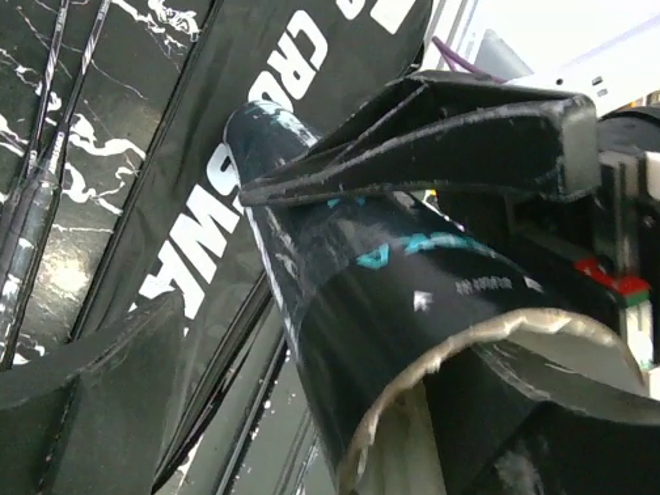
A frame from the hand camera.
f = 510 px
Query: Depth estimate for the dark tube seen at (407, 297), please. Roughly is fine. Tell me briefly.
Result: Around 4 inches.
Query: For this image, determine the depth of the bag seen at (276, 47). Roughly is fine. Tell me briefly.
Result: Looks like 19 inches.
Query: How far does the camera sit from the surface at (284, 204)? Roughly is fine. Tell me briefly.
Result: 7 inches or so.
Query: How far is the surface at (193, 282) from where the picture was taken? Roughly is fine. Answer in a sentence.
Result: The surface at (193, 282) sits about 16 inches away.
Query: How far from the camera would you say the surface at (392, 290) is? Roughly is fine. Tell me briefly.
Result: Roughly 5 inches.
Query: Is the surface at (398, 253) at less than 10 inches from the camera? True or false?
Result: True
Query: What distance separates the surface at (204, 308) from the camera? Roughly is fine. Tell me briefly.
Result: 16 inches, roughly.
